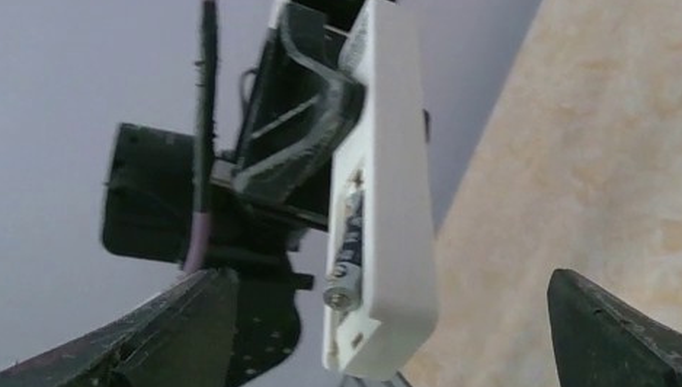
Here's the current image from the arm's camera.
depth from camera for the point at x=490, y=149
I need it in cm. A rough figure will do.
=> Depth: 70 centimeters.
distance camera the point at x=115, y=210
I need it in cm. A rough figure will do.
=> That's 35 centimeters.
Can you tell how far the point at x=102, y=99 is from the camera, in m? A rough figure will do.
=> Around 0.67 meters.
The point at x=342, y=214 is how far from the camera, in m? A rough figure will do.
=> Somewhere near 0.20 meters.
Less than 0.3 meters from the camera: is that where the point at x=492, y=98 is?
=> No.
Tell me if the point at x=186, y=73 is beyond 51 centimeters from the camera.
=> Yes.
